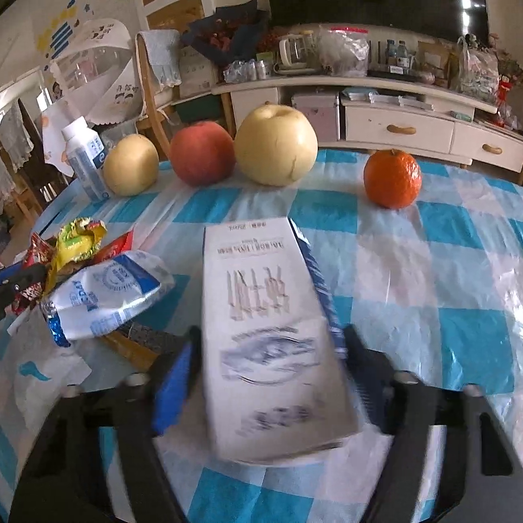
To fit around the white box at (268, 333), the fingers should spread 55 millimetres.
In camera coordinates, the white box at (268, 333) has a depth of 97 millimetres.
